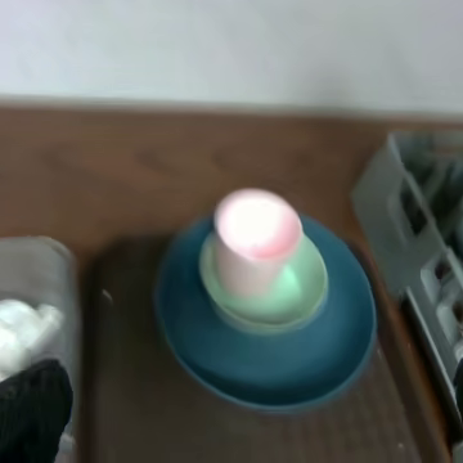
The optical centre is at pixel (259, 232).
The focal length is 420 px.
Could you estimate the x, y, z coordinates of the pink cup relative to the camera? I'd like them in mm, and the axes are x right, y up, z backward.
(-1, 6, -382)
